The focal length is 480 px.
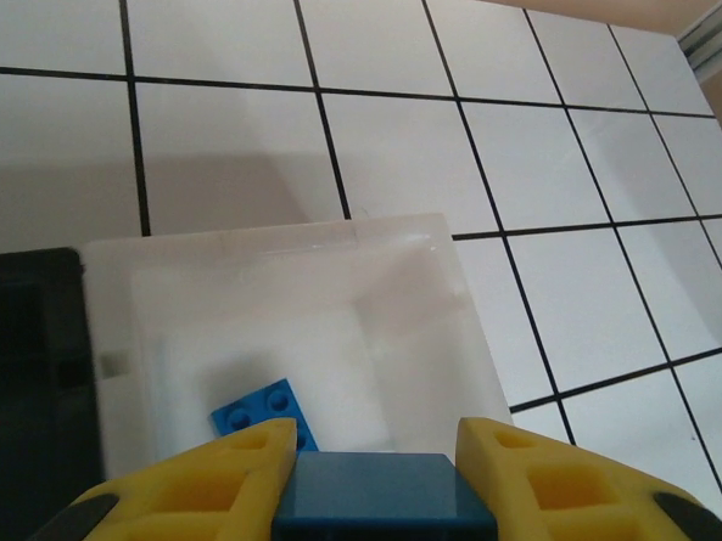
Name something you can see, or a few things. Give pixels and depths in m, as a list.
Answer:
- black tray (28, 375): 0.161 m
- dark blue brick (381, 508): 0.070 m

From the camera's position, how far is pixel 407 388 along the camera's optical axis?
20.6cm

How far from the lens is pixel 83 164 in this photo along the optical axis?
21.8cm

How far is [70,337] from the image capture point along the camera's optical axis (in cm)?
12.3

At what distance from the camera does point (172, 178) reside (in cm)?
23.1

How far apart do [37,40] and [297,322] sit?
7.31 inches

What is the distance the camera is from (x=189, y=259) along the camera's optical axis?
14.2 cm

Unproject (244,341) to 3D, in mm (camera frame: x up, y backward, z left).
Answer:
(-31, -211, 51)

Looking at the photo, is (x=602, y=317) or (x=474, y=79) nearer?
(x=602, y=317)

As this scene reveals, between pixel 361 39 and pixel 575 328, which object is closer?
pixel 575 328

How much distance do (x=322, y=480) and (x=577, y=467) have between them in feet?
0.132

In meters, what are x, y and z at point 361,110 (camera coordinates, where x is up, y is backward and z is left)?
(0.097, -0.290, 0.000)

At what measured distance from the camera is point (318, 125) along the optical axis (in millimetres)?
274

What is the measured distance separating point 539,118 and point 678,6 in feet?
0.801

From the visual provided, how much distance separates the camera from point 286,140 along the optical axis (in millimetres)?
263

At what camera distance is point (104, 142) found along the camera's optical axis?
0.740 feet

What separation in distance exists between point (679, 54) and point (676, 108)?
0.085m

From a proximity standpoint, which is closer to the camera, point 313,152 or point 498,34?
point 313,152
